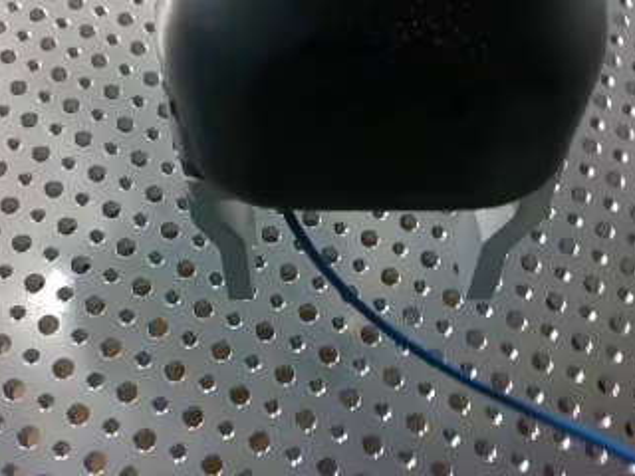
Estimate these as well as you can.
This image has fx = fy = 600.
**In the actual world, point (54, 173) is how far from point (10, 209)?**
25 mm

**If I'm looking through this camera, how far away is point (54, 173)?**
276 mm

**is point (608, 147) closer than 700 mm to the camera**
yes

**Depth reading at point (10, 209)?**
272 mm

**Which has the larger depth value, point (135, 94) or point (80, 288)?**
point (135, 94)

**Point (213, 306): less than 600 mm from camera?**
yes

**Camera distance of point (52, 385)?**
240 mm

